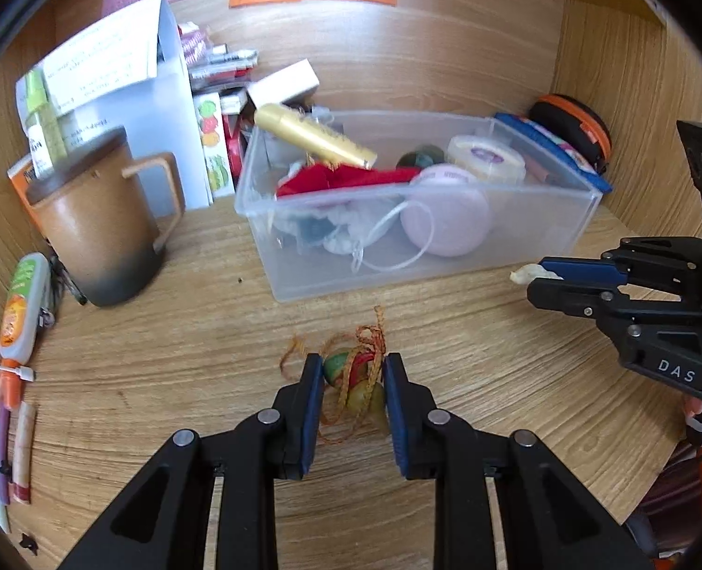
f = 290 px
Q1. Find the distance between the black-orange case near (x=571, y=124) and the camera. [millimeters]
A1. 279mm or so.

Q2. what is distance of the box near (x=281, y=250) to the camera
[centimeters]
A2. 14cm from the camera.

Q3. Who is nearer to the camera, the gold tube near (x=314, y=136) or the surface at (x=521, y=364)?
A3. The surface at (x=521, y=364), I think.

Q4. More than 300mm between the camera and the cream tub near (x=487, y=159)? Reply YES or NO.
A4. NO

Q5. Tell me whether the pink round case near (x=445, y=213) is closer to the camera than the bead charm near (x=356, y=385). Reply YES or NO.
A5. NO

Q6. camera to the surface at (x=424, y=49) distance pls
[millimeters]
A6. Around 290mm.

